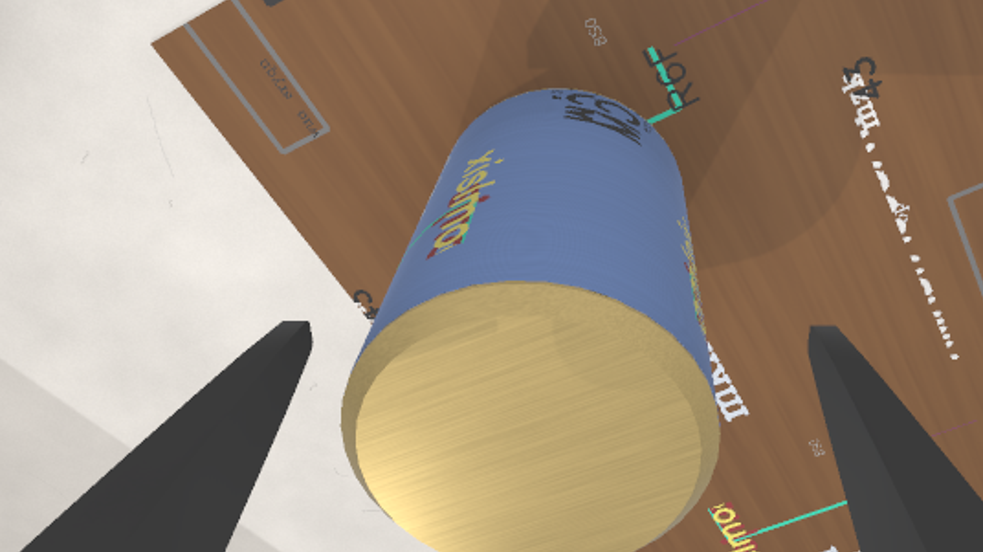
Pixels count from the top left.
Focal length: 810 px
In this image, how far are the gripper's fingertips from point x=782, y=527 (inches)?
About 8.3 in.
